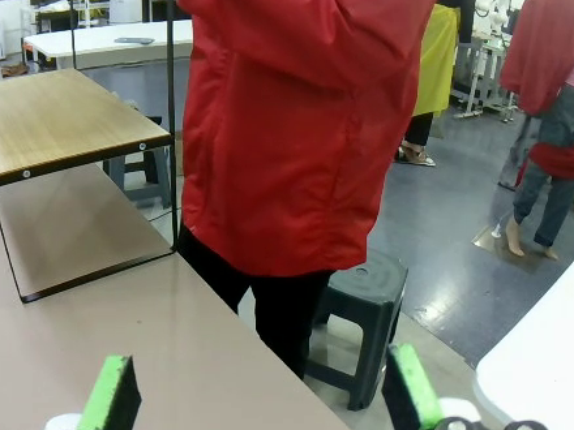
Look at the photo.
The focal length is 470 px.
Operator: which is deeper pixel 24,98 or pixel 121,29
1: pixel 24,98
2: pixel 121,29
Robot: 2
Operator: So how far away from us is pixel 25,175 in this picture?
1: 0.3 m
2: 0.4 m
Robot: 2
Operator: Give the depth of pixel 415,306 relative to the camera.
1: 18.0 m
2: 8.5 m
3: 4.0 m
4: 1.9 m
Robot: 4
